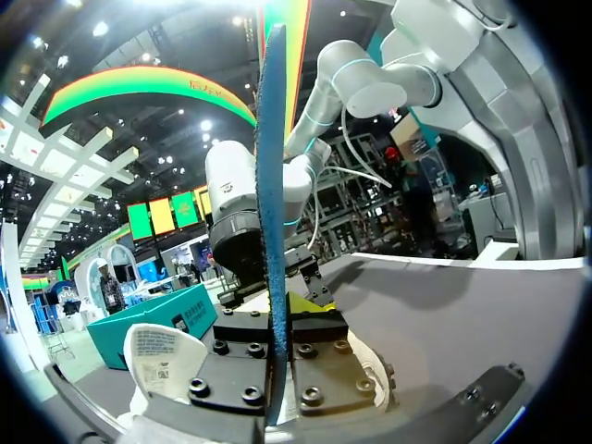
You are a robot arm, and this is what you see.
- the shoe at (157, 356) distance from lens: 0.1 metres
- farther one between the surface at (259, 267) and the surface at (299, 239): the surface at (299, 239)
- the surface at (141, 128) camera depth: 3.6 metres
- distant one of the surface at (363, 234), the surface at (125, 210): the surface at (125, 210)
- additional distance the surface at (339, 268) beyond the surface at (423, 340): 0.6 metres
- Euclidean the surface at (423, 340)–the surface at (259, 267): 0.2 metres
